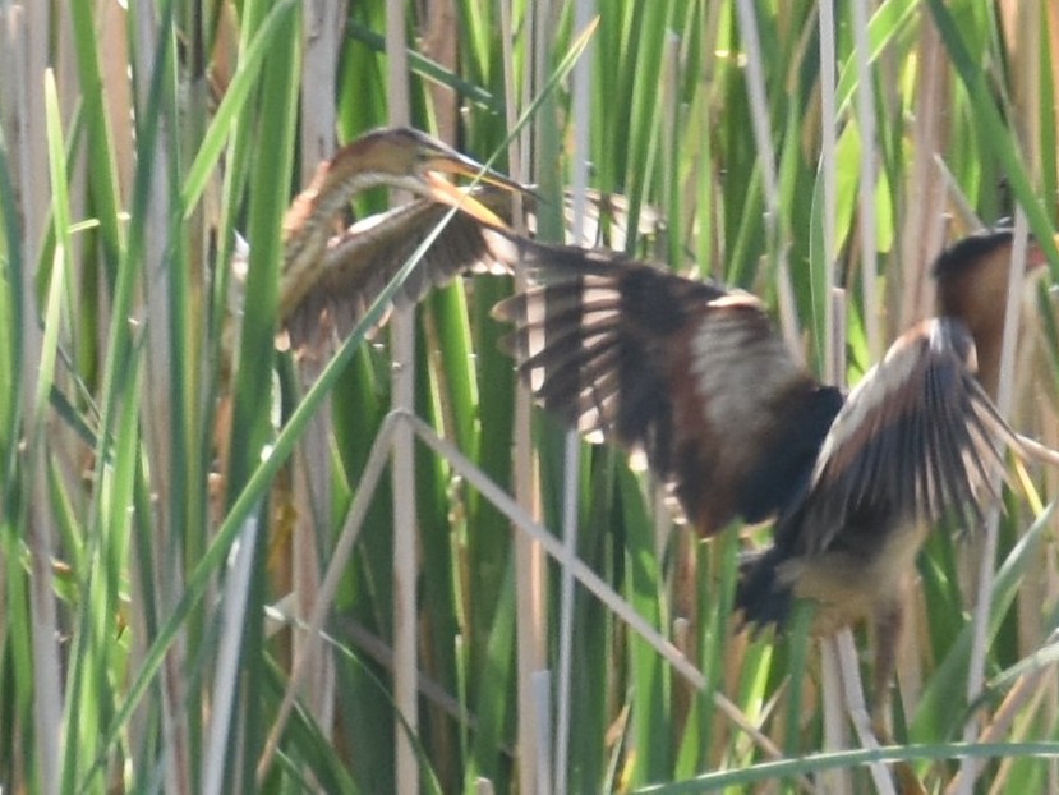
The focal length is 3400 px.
From where the picture was taken, the bird with spread wing near (x=779, y=418) is about 1.49 meters away.
